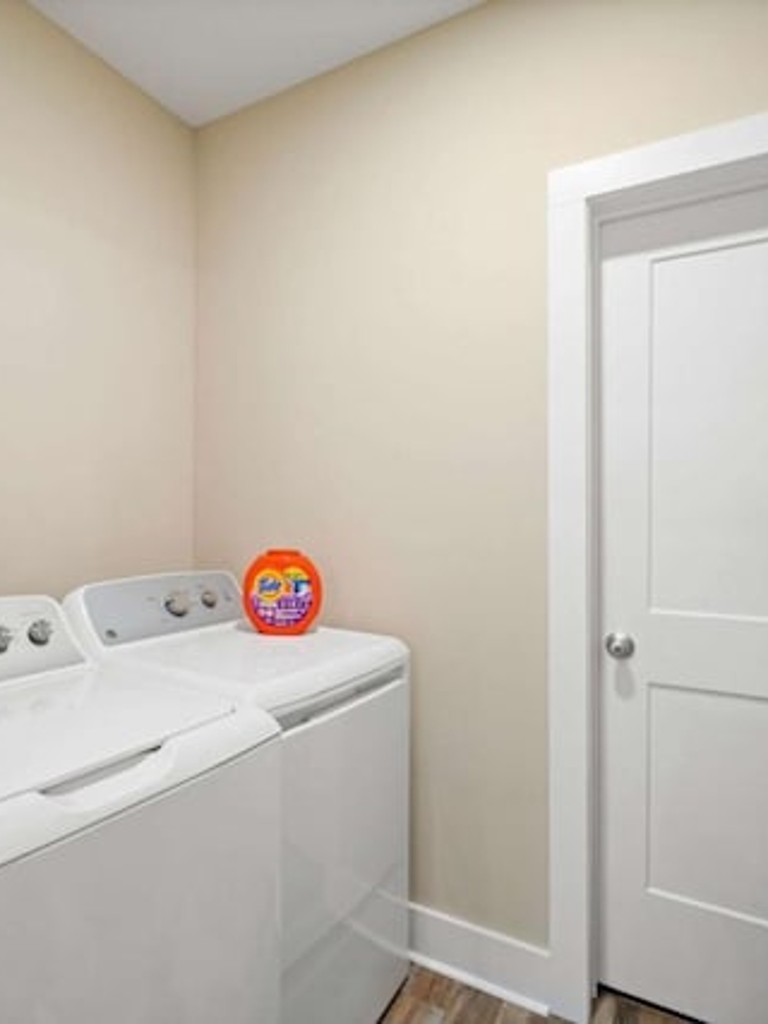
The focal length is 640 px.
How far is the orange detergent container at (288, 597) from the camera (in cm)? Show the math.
Endpoints: (282, 548), (282, 636)
Physical size ≈ 23.8 cm
Size in the image = 636 - 548 = 88 px
Depth = focal length · physical size / size in the image = 640 · 23.8 / 88 = 173.1 cm
